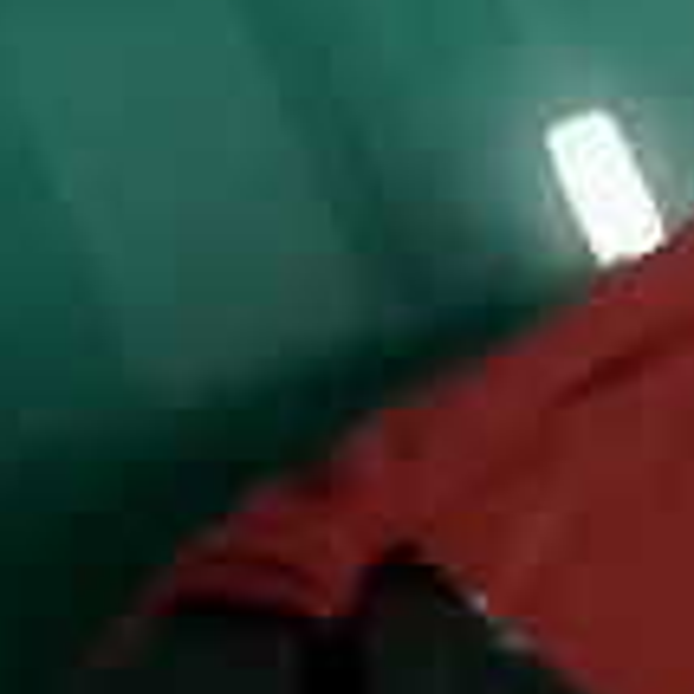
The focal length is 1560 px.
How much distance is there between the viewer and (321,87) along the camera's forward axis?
0.612 meters

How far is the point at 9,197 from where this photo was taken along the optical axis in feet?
1.785

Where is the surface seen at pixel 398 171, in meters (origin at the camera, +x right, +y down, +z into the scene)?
(0.020, -0.069, 0.616)

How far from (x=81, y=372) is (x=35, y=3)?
0.143 metres

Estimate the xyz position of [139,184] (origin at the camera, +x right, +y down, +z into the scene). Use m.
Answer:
(-0.075, -0.059, 0.566)

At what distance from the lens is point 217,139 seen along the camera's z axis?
58.7 centimetres

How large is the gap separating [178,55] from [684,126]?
23.1 cm

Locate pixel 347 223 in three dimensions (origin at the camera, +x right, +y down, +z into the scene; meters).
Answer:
(0.000, -0.047, 0.599)

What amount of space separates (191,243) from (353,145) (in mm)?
84

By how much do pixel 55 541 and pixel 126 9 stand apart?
0.206 meters

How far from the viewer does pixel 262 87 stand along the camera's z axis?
60.3 cm

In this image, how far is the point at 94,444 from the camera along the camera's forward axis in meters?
0.530

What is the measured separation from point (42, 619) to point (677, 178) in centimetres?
33.5

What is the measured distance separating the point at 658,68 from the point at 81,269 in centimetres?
28.7

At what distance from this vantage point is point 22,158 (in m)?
0.552

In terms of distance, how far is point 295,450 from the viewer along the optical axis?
1.844 ft

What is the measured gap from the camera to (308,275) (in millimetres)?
582

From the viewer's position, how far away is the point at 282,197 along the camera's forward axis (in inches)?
23.19
